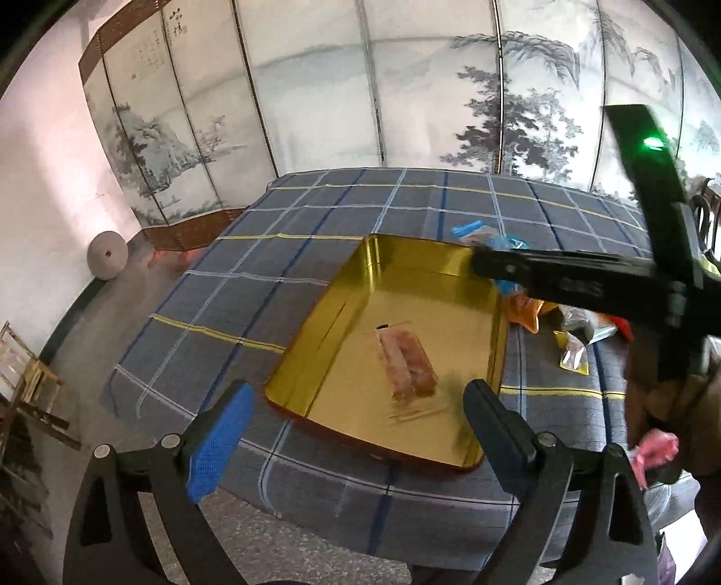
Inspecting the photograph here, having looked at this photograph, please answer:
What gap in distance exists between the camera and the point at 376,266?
1.210ft

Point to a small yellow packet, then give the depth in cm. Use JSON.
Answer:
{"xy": [572, 357], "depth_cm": 21.3}

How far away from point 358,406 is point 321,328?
0.299 feet

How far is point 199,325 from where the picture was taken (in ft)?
1.131

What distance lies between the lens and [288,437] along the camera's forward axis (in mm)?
227

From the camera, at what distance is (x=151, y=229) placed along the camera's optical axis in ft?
5.436

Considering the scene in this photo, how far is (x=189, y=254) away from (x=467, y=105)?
2017 mm

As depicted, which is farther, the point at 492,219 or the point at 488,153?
the point at 488,153

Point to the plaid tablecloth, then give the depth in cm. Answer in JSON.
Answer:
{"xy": [316, 215], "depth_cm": 51.0}

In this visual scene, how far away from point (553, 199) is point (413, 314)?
471mm

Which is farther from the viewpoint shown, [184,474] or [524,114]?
[524,114]

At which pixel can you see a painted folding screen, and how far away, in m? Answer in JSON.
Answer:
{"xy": [360, 90], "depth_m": 0.861}

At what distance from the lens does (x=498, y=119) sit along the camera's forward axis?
0.778 meters

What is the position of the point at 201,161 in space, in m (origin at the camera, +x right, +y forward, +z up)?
(-0.890, 1.227, 0.812)

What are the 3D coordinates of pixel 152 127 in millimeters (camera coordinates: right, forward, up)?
(-1200, 1012, 1036)

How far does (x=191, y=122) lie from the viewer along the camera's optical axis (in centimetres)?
103.6

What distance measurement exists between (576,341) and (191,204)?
1.910 meters

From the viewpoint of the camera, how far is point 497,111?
756mm

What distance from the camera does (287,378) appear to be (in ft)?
0.797

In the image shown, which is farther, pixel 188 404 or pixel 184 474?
pixel 188 404
